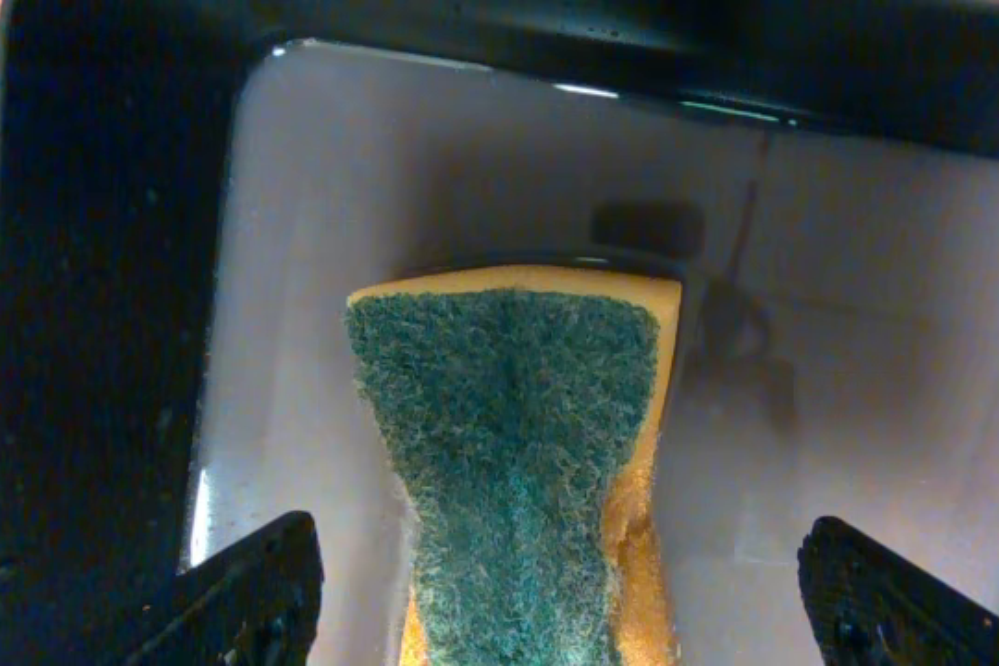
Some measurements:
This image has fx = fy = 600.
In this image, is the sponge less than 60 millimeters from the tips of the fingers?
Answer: yep
